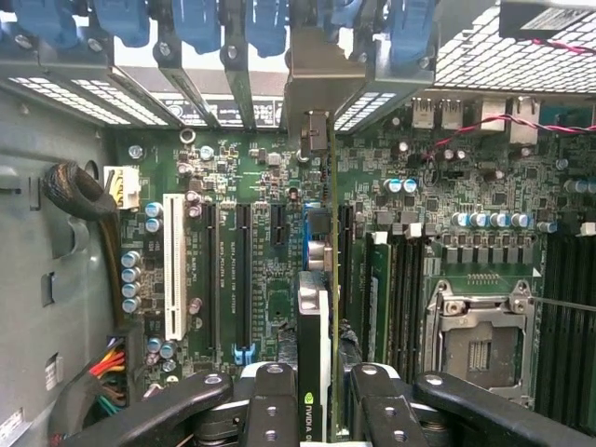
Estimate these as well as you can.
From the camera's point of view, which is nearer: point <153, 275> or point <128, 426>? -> point <128, 426>
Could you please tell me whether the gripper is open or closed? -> The gripper is closed on an object between its fingers.
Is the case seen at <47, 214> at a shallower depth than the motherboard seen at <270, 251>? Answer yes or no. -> yes
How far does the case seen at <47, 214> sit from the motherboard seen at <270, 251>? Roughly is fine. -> 12 cm
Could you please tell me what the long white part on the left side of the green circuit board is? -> It is a white expansion slot on the motherboard.
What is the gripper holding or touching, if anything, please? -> An NVIDIA graphics card
